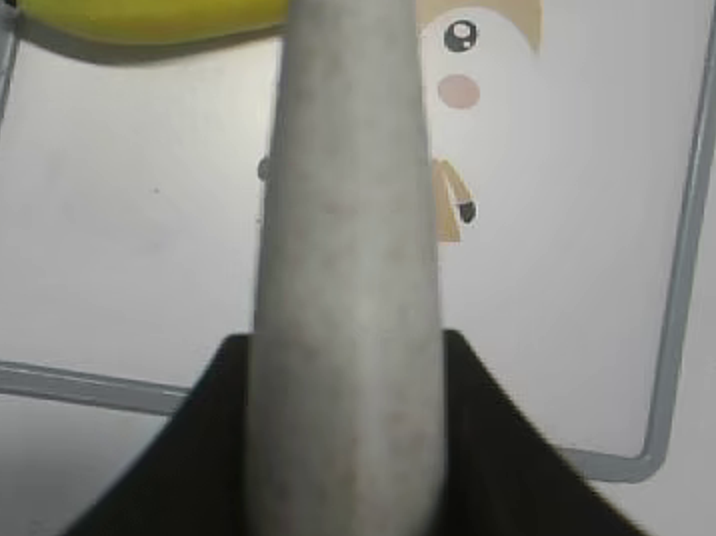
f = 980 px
the point at [571, 65] distance to camera:
12.0 inches
the point at [299, 281] distance to camera:
3.6 inches
the point at [51, 315] distance to camera:
10.8 inches
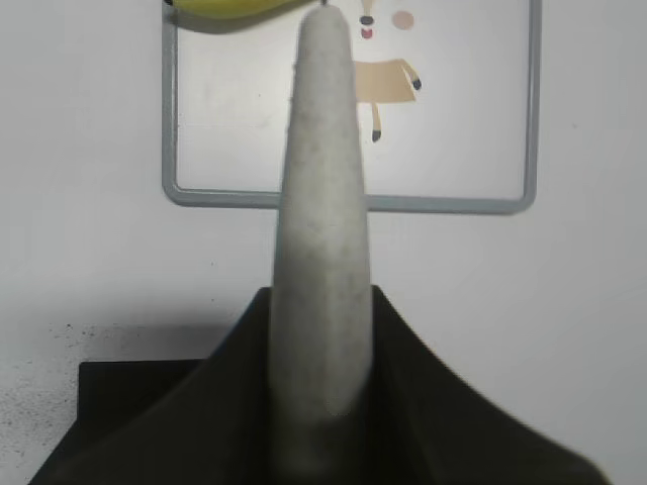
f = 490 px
the point at [55, 342] distance to camera:
10.9 inches
the point at [539, 413] distance to camera:
12.6 inches
the point at [245, 194] distance to camera:
11.1 inches
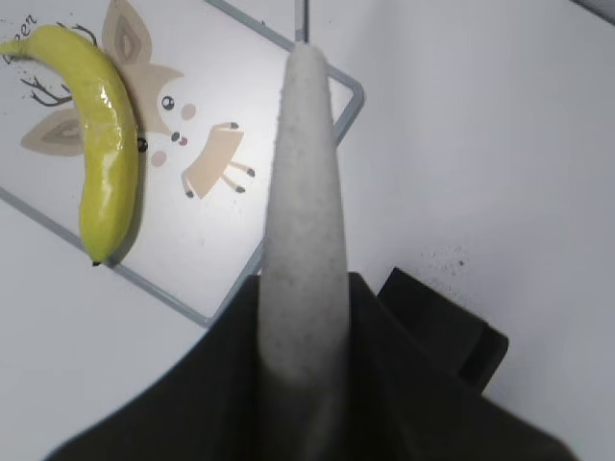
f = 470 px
the point at [575, 391] distance to camera:
13.7 inches
the point at [520, 75] distance to camera:
13.8 inches
the point at [309, 154] distance to camera:
3.9 inches
